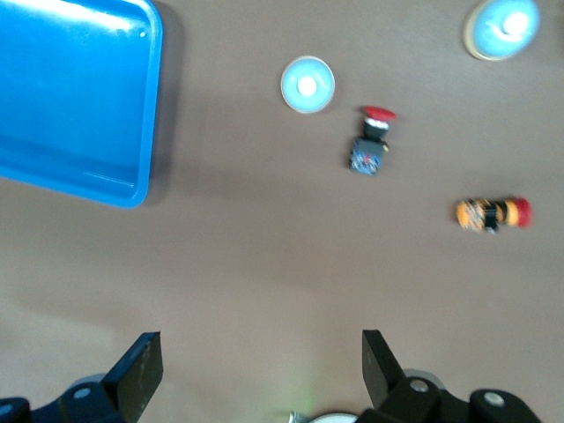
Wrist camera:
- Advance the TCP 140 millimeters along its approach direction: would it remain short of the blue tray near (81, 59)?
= Yes.
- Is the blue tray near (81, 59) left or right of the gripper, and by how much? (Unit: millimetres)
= 242 left
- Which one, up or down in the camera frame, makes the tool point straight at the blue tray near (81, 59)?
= up
